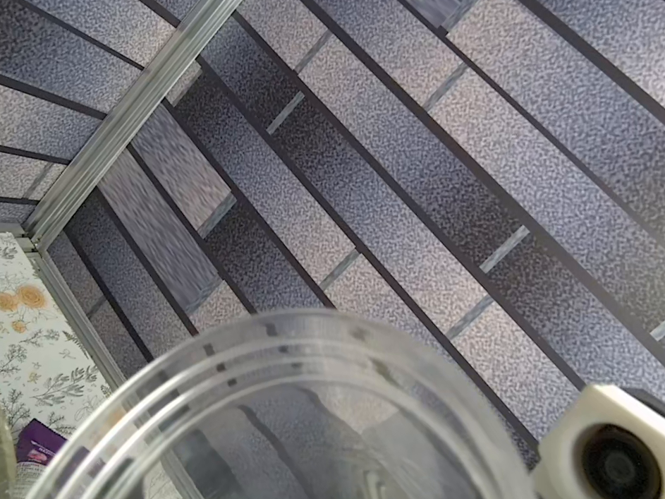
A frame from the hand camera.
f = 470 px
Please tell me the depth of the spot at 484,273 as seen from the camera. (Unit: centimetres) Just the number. 59.4
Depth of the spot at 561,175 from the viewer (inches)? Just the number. 22.4
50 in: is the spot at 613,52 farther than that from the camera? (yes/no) no
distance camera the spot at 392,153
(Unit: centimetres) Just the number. 61.8
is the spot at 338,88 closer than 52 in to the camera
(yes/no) yes
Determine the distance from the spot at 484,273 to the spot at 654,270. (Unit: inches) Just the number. 6.9
